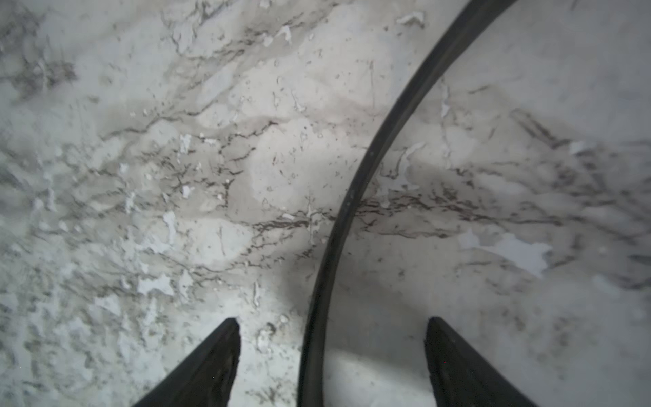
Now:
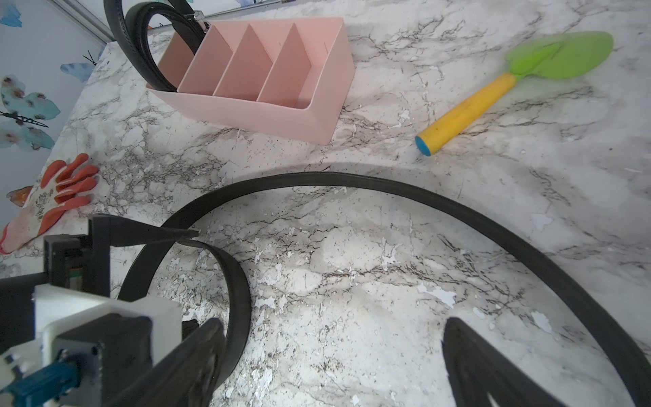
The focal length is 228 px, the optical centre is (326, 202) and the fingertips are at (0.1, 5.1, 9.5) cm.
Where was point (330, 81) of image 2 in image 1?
out of view
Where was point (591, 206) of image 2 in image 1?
out of view
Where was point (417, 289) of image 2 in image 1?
[458, 243]
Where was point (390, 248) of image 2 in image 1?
[396, 158]
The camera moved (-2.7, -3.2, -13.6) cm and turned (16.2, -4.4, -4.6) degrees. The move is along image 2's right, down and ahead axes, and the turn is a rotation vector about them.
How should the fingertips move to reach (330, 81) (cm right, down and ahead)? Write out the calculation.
Match in image 1: out of view, so can't triangulate
Estimated depth ≈ 26.0 cm
Right of the camera ≈ 0.4 cm
Down from the camera ≈ -12.8 cm
From the fingertips = (right, down, depth) − fingertips = (0.4, -12.8, 26.0) − (0.1, 5.1, 9.5) = (0.3, -17.9, 16.5) cm
Between the fingers? no
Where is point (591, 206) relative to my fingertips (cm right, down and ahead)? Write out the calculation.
Match in image 1: out of view, so can't triangulate
Estimated depth ≈ 19.7 cm
Right of the camera = (x − centre x) × depth ÷ focal length = (591 − 326) × 19.7 ÷ 228 = 22.9 cm
Down from the camera = (y − centre y) × depth ÷ focal length = (206 − 202) × 19.7 ÷ 228 = 0.3 cm
From the fingertips = (right, down, depth) − fingertips = (22.9, 0.3, 19.7) − (0.1, 5.1, 9.5) = (22.8, -4.8, 10.2) cm
Between the fingers? no
